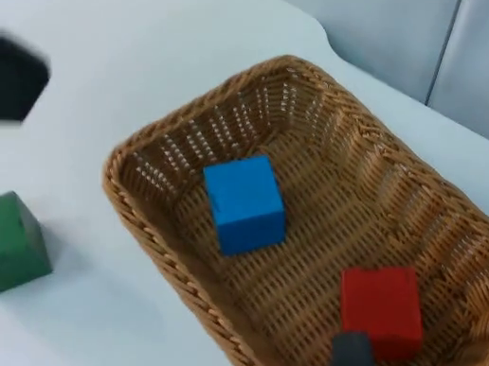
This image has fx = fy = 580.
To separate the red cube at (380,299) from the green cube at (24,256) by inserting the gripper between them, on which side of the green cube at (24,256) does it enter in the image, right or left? right
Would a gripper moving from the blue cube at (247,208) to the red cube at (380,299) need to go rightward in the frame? yes
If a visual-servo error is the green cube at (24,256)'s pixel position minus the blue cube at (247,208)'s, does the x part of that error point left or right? left
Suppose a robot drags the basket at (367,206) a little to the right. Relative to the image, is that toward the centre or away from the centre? away from the centre
